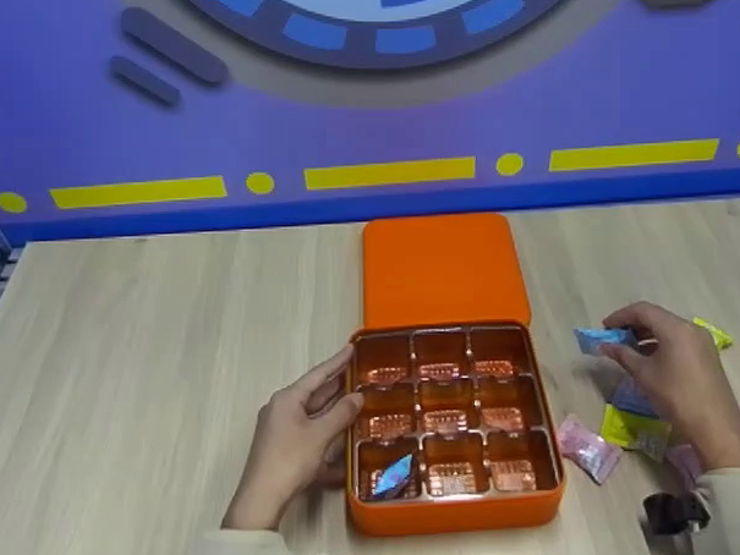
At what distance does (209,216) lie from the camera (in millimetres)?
847

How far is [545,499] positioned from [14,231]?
2.384ft

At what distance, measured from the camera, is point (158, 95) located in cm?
72.7

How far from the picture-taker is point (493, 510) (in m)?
0.564

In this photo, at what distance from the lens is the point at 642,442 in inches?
23.88

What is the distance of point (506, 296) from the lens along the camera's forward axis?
0.737 meters

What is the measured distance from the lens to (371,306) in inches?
29.10

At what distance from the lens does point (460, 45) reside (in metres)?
0.693

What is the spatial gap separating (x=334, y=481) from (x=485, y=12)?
0.496 meters

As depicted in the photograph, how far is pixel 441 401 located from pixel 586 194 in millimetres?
366

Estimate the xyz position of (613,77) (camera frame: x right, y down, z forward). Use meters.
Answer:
(0.286, -0.235, 0.732)

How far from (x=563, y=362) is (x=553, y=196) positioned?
0.827ft

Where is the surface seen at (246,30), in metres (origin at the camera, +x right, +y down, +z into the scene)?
(-0.132, -0.263, 0.676)

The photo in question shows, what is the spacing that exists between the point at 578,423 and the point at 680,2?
456 mm

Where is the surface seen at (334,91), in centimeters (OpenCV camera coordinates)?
(-4.1, -21.5, 73.7)

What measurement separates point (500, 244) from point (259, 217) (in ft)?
1.031

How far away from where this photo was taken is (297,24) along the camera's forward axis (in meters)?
0.670

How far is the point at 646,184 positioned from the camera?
2.736 ft
